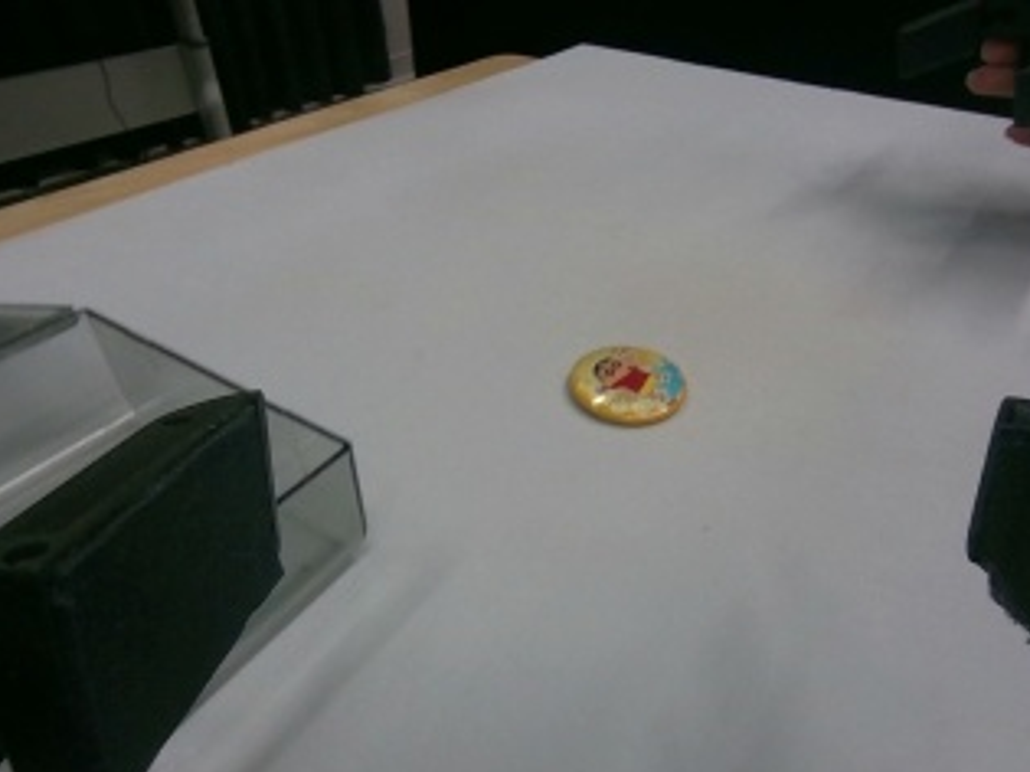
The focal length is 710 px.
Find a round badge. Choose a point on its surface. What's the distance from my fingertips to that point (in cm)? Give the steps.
Where the fingertips would meet: pixel (619, 405), depth ≈ 11.2 cm
Round badge: pixel (626, 381), depth ≈ 26.7 cm
Forward = object depth − fingertip depth = 26.7 − 11.2 = 15.5 cm
Right of the fingertips ≈ 1.6 cm
Down from the fingertips ≈ -0.7 cm
Straight-line distance = √(forward² + right² + down²) = √(15.5² + 1.6² + (-0.7)²) = 15.6 cm
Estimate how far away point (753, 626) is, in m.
0.193
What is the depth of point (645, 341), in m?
0.299
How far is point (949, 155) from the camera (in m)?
0.474
